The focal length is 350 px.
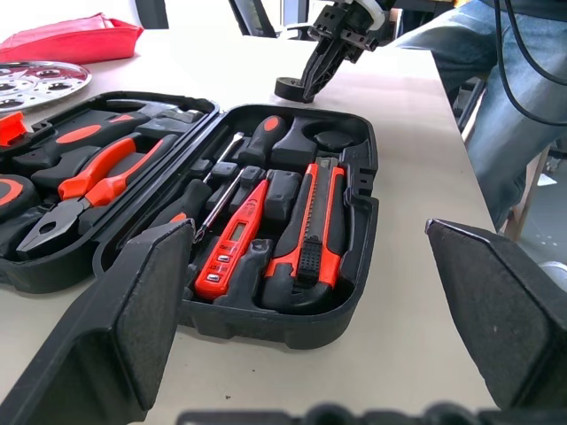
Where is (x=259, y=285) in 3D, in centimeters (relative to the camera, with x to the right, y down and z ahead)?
(-1.3, 3.7, 17.6)

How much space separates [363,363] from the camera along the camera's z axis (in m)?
0.17

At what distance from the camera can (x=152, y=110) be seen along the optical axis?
336mm

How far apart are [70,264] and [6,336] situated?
0.04m

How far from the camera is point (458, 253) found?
0.09m

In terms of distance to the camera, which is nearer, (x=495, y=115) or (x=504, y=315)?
(x=504, y=315)

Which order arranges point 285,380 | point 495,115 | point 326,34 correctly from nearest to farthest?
point 285,380 < point 326,34 < point 495,115

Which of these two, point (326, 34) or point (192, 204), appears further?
point (326, 34)

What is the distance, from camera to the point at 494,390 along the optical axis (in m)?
0.07

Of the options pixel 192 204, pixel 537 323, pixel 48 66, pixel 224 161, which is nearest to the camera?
pixel 537 323

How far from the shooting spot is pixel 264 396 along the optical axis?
0.501ft

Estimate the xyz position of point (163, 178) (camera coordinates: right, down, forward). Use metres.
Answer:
(-0.082, -0.023, 0.237)

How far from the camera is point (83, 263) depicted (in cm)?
18.8

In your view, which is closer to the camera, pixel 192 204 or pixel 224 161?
pixel 192 204

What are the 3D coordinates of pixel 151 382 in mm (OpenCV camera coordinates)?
(-27, 34, 69)

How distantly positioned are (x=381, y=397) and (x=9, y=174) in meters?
0.27

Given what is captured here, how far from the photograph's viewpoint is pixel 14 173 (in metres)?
0.26

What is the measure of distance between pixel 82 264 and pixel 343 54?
1.073ft

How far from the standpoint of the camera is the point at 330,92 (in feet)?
1.48

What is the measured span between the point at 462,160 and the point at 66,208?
1.057ft

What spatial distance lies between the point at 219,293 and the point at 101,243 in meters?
0.07

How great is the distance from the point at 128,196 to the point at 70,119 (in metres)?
0.15

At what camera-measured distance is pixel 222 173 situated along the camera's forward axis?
25.0cm
